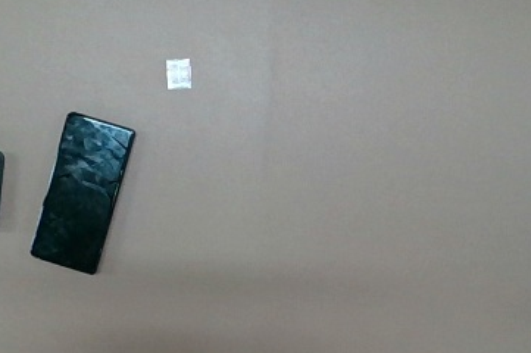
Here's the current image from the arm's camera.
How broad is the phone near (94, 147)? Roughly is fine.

approx. 7 cm

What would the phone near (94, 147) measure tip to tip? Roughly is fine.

approx. 15 cm

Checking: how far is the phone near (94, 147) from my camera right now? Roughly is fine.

approx. 58 cm

